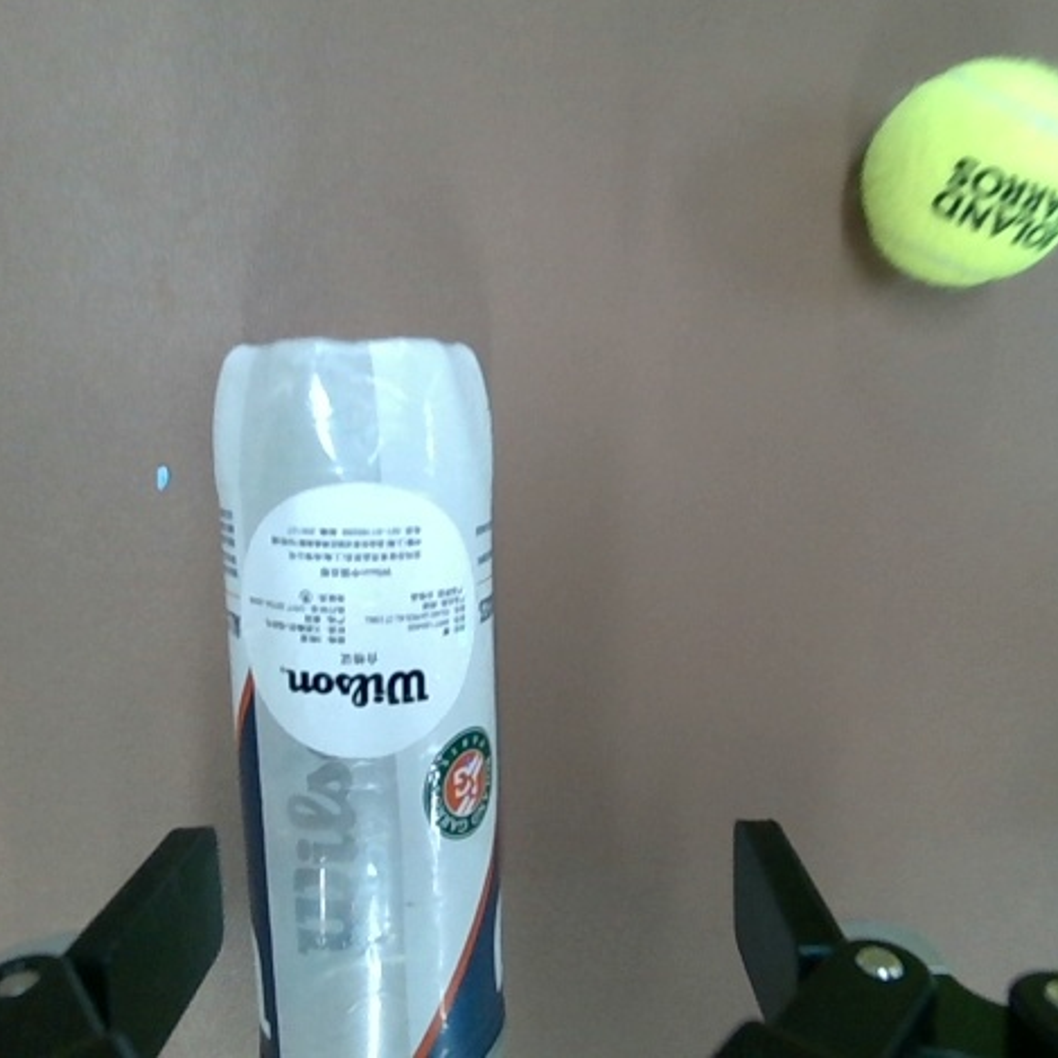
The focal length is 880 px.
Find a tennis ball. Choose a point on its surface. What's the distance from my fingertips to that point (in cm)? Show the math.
Where the fingertips would meet: pixel (477, 837), depth ≈ 16.4 cm
Tennis ball: pixel (977, 172), depth ≈ 25.6 cm
Ahead = object depth − fingertip depth = 25.6 − 16.4 = 9.2 cm
Right of the fingertips ≈ 14.2 cm
Down from the fingertips ≈ -16.3 cm
Distance = √(ahead² + right² + down²) = √(9.2² + 14.2² + (-16.3)²) = 23.5 cm
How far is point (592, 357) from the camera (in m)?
0.292
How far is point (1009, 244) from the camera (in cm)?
26.7
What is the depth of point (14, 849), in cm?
27.0
